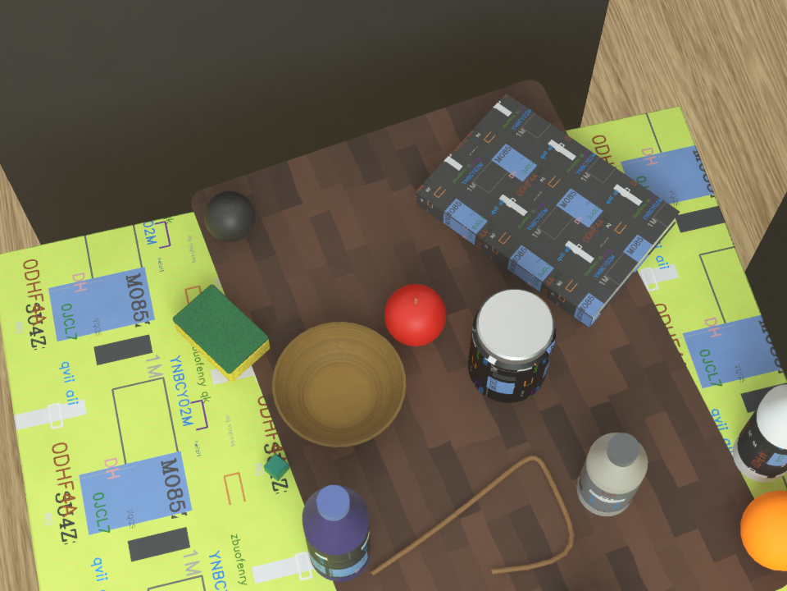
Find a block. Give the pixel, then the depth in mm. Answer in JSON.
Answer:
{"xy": [276, 467], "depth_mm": 1475}

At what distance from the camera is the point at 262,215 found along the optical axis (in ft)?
5.30

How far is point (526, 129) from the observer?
163.2 centimetres

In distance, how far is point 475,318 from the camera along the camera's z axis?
1.45 m

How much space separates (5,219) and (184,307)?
1.05 metres

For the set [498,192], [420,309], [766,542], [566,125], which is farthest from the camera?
[566,125]

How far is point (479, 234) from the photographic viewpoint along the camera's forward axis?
157.6cm

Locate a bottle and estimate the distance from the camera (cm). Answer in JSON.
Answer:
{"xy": [611, 474], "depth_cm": 137.7}

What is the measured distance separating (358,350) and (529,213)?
0.811ft

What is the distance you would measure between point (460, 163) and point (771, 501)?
19.90 inches

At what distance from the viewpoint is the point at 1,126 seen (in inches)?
71.47

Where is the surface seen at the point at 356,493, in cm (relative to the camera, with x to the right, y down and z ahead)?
(-3.5, 18.7, 134.7)

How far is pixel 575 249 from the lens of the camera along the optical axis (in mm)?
1568

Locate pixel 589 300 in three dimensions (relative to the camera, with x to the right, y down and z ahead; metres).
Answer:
(0.212, 0.006, 1.542)

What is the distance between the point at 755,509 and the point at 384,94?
2.721 feet

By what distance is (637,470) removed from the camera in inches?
54.35

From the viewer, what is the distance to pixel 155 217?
2119 millimetres

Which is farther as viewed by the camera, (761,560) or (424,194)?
(424,194)

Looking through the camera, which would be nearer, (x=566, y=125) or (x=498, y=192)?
(x=498, y=192)
